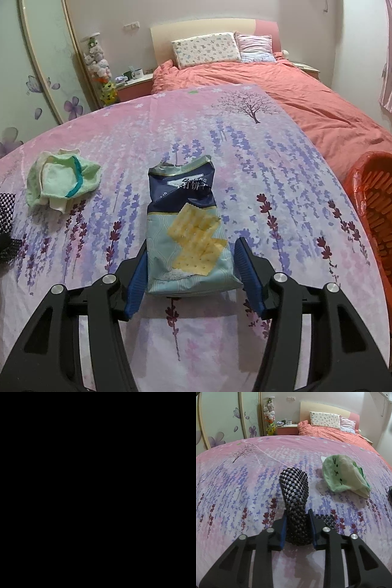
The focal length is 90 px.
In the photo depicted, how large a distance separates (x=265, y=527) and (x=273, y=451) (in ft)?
0.680

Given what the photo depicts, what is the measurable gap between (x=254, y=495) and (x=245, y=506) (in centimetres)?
2.4

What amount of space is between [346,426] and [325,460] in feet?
7.001

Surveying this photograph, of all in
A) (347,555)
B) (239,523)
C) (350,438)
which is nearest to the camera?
(347,555)

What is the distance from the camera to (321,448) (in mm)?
268

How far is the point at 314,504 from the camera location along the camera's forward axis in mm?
141

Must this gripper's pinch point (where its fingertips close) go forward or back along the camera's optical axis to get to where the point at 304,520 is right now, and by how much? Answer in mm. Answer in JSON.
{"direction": "back", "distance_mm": 32}

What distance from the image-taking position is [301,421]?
1.472 metres

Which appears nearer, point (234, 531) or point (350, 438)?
point (234, 531)

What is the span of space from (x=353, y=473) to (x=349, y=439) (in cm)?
155.4

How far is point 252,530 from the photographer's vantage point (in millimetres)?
112

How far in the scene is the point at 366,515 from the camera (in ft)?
0.403

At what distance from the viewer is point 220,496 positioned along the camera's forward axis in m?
0.147

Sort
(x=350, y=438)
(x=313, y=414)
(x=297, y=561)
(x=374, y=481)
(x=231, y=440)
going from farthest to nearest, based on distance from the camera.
(x=313, y=414) → (x=350, y=438) → (x=231, y=440) → (x=374, y=481) → (x=297, y=561)

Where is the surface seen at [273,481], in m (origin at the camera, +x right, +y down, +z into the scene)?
(-0.039, -0.016, 0.172)

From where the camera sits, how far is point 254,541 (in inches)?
2.47

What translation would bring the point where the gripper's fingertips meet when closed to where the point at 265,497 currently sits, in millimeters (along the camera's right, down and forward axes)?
(-55, -23, 18)

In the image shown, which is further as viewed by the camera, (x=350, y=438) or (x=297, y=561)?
(x=350, y=438)

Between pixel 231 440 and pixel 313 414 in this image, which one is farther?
pixel 313 414

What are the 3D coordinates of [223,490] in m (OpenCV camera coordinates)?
(-0.153, 0.000, 0.157)

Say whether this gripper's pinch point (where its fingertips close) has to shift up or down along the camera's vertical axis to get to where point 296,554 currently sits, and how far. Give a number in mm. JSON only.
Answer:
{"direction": "down", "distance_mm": 44}

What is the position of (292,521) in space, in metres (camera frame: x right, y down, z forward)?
(-0.002, 0.035, 0.098)

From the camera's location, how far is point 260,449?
26.3 centimetres

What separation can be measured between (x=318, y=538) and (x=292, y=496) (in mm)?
57

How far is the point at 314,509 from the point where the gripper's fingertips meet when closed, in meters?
0.026

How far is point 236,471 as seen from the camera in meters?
0.194

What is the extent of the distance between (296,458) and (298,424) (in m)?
1.684
